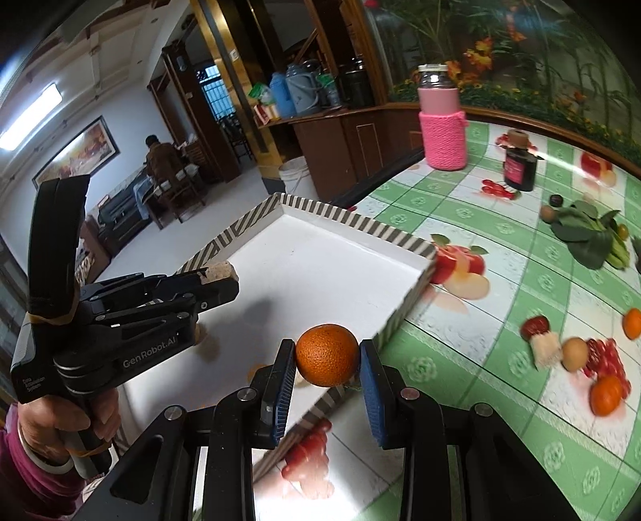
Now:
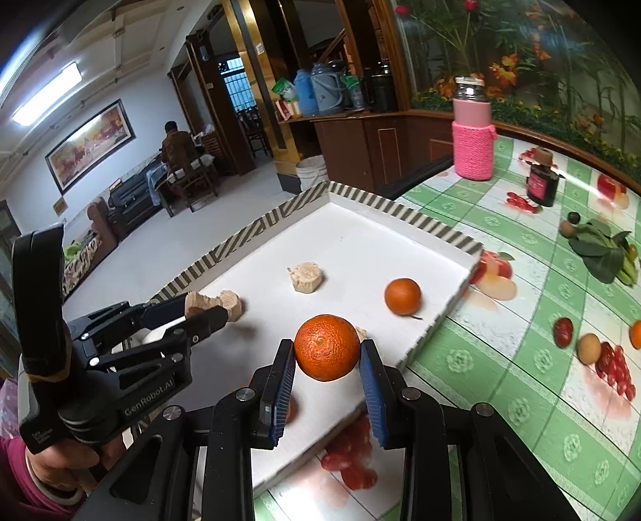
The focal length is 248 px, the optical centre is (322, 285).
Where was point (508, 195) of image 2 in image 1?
[483, 183]
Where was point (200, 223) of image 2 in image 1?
[190, 233]
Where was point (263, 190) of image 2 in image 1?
[249, 195]
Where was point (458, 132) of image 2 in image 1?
[426, 122]
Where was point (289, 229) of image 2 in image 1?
[251, 241]
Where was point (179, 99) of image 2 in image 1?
[160, 110]
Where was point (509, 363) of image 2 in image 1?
[479, 369]
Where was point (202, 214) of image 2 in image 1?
[191, 223]
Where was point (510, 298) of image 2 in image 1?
[482, 296]
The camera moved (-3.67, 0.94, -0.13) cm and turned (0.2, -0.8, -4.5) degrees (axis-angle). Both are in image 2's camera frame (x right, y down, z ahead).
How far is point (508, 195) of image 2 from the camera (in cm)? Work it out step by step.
In image 1: (483, 183)
Lens distortion: too large to triangulate
Depth by eye ≈ 30.0 cm
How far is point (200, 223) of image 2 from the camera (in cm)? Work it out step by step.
In image 1: (190, 233)
Lens distortion: too large to triangulate
Depth by eye ≈ 239.0 cm
